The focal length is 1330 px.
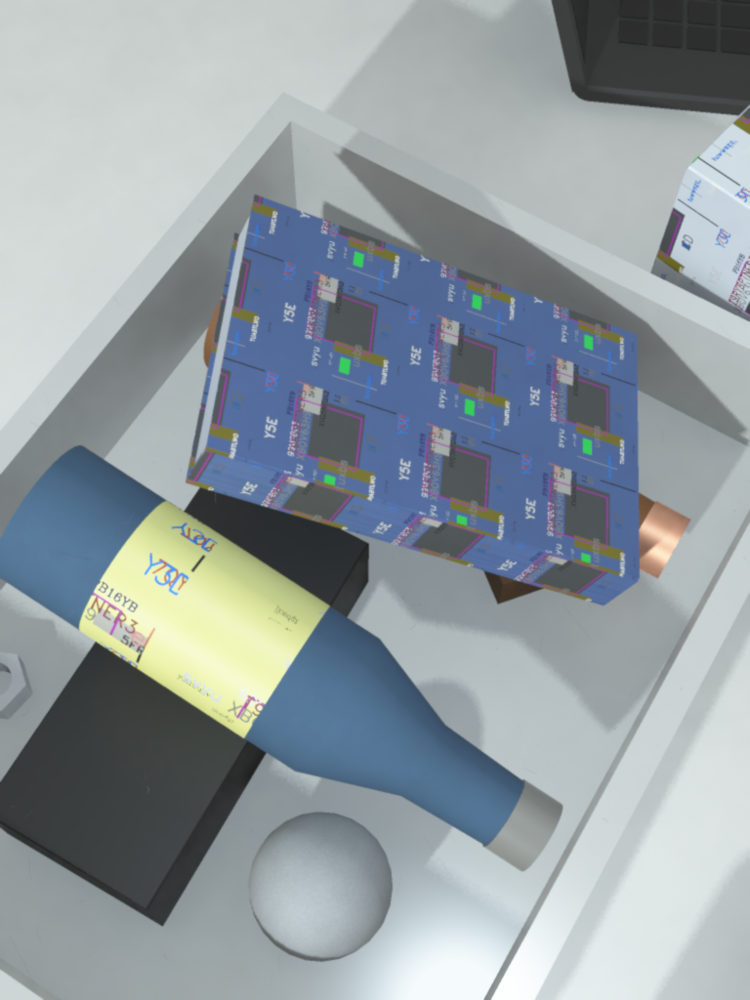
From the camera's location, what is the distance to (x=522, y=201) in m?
0.706

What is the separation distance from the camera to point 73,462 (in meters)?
0.499

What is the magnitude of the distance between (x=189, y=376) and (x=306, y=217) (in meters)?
0.135

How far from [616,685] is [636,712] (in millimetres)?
15

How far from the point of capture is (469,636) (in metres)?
0.600

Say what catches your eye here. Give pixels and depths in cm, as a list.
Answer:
- ball [320, 886]: 49.8 cm
- book [422, 407]: 52.8 cm

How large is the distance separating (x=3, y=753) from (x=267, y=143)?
30.3 cm

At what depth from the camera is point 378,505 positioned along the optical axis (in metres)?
0.501

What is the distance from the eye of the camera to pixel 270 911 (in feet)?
1.653

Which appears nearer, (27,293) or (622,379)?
(622,379)

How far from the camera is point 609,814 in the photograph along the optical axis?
495 millimetres

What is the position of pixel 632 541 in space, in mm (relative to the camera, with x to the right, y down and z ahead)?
(105, 17, 540)

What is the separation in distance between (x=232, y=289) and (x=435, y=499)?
0.121 metres

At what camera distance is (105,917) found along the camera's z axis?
546mm

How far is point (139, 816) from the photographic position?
518mm

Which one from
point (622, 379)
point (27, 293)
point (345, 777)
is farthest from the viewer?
point (27, 293)

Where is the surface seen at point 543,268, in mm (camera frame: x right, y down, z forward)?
(78, -108, 616)
